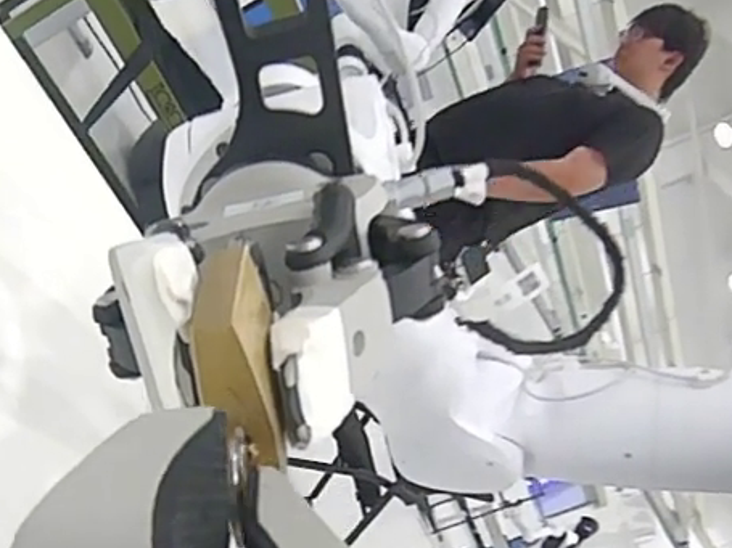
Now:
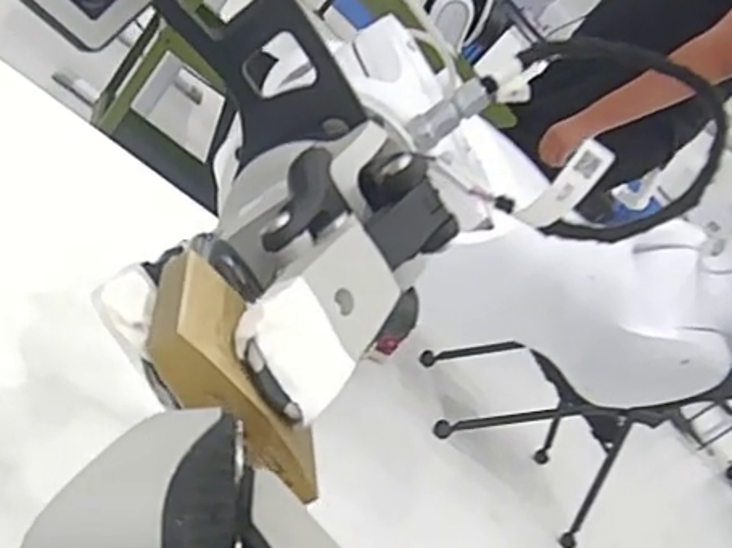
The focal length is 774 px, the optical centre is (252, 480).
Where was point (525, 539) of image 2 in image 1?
out of view
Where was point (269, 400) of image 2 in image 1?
[283, 416]
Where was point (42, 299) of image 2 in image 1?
out of view
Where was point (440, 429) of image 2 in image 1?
hidden
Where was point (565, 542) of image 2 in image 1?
out of view
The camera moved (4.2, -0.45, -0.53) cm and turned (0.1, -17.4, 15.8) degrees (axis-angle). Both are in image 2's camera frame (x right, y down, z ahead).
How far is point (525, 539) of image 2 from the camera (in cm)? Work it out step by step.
Same point in image 1: out of view, so can't triangulate
Estimated depth ≈ 254.2 cm
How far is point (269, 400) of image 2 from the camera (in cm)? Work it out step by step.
Same point in image 1: (283, 416)
Lens distortion: small
With the camera's turn undone = (283, 416) rotated by (-0.1, 17.4, -15.8) degrees = (506, 374)
Disparity in x = 506 − 269 = 237 px
Pixels from centre = 506 − 252 = 254 px
Depth = (focal length × move right − pixels from centre × move ahead) / disparity = (774 × 4.2 − 254 × (-0.53)) / 237 = (3250.8 − (-134.62)) / 237 = 3385.42 / 237 = 14.3 cm
